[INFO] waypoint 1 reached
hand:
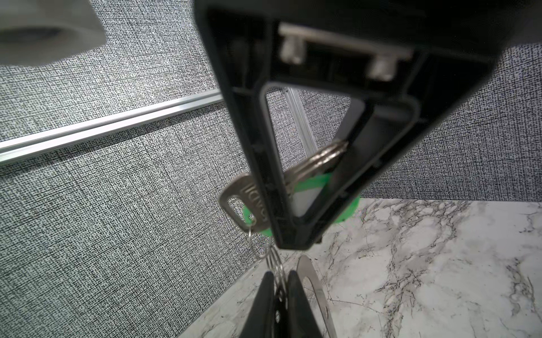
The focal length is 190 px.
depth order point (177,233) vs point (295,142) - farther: Point (295,142).
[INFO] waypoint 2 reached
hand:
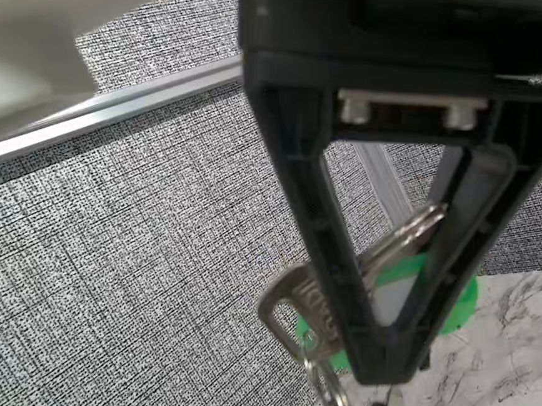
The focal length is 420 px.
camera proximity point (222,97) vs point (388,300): Point (388,300).
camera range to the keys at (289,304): 0.109m.
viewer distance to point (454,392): 0.454m.
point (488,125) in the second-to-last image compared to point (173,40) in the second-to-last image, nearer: Point (488,125) in the second-to-last image.
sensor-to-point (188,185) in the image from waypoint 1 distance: 0.522m.
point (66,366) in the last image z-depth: 0.535m.
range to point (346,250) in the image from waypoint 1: 0.451m.
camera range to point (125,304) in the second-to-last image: 0.425m.
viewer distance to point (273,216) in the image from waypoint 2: 0.692m.
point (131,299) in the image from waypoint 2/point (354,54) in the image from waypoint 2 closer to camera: Point (354,54) in the image from waypoint 2.
